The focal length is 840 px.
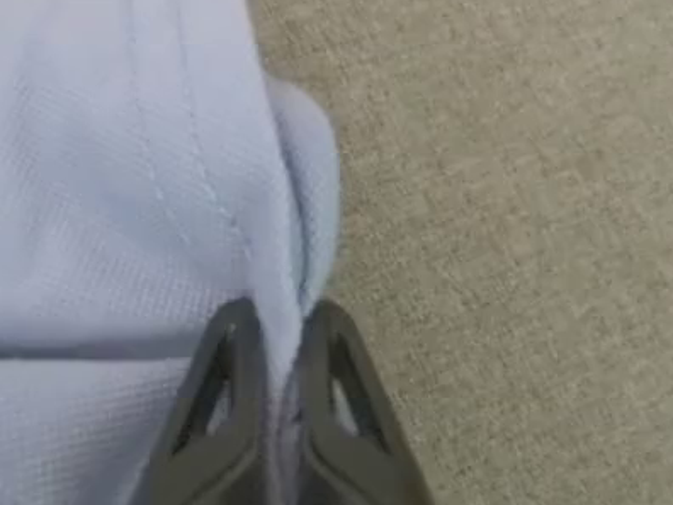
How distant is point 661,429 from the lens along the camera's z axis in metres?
0.168

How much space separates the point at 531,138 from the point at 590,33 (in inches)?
1.29

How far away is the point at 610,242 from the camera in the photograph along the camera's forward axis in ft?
0.578

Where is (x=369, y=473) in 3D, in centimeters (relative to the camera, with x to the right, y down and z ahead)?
(0.3, 2.0, 7.7)

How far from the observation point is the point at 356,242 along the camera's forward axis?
0.157 m

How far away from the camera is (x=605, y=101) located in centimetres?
18.6

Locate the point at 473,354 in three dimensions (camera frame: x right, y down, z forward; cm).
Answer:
(2.5, 1.9, 16.0)

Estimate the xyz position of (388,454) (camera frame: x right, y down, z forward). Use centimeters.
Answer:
(0.5, 1.9, 8.1)

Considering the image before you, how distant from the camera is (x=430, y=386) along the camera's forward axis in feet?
0.511

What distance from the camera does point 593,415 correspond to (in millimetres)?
164

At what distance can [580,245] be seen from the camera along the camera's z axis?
0.570ft

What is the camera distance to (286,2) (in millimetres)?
168

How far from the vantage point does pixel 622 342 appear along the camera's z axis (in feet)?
0.560
